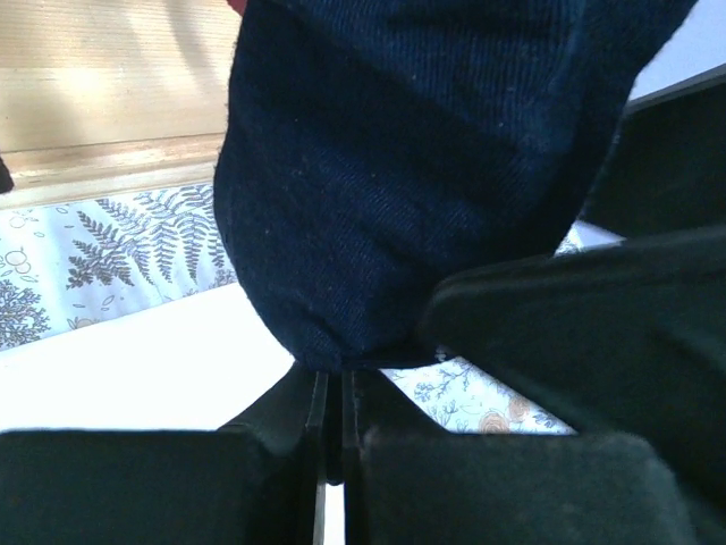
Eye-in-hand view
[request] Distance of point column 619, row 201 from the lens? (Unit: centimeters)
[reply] 13.1cm
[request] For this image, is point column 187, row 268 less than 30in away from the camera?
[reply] yes
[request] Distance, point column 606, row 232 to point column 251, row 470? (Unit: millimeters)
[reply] 130mm
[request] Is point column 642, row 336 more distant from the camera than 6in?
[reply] no
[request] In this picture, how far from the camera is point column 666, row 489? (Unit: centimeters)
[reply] 3.2cm
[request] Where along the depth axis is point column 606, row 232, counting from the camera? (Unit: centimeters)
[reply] 13.7cm
